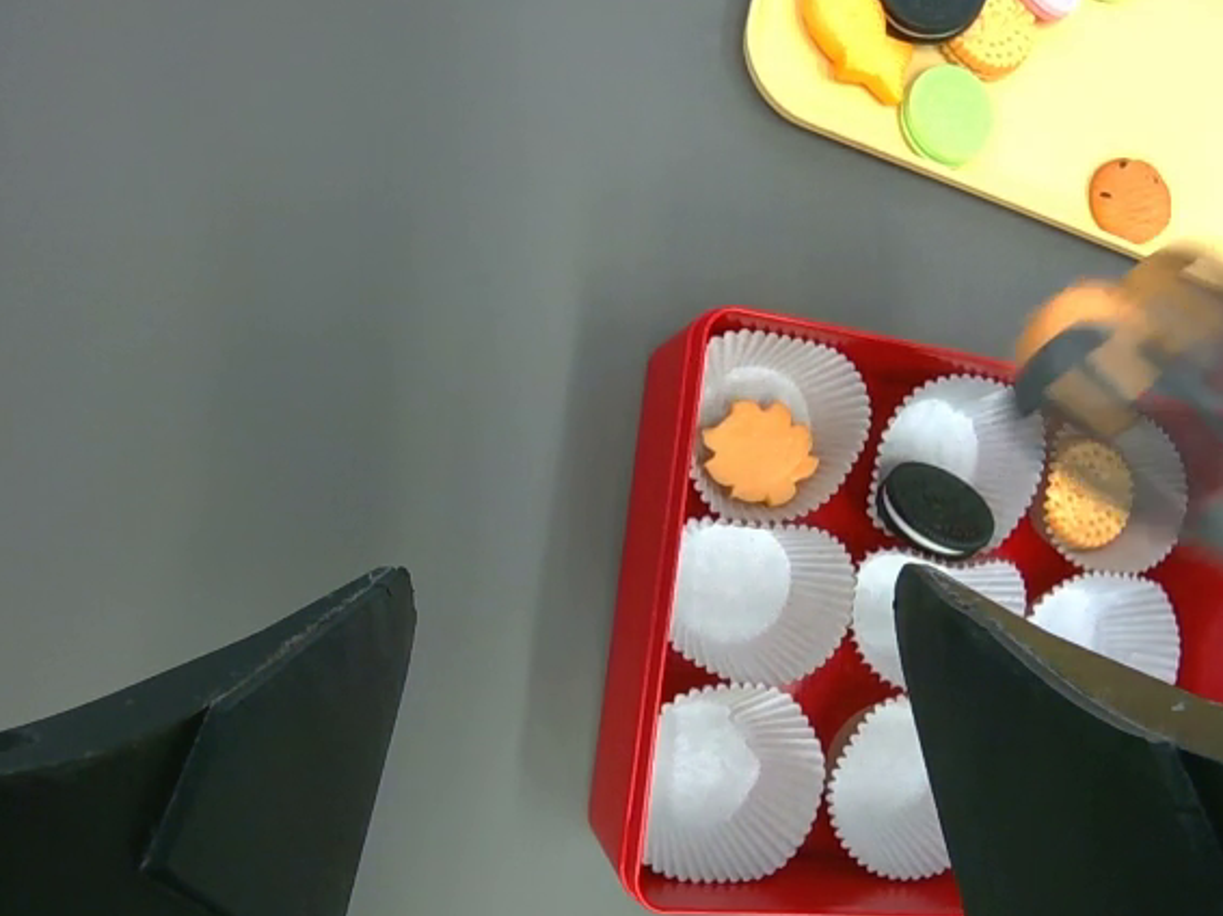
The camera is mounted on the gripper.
Q: If you covered the half of the photo that doesn't show the part of the yellow tray at pixel x=1193, y=76, which half would stay visible, left or right?
(1) right
(2) left
A: (1) right
Q: After spinning the image a half circle, would the green cookie at pixel x=945, y=115 lie right or left of centre?
(1) left
(2) right
A: (1) left
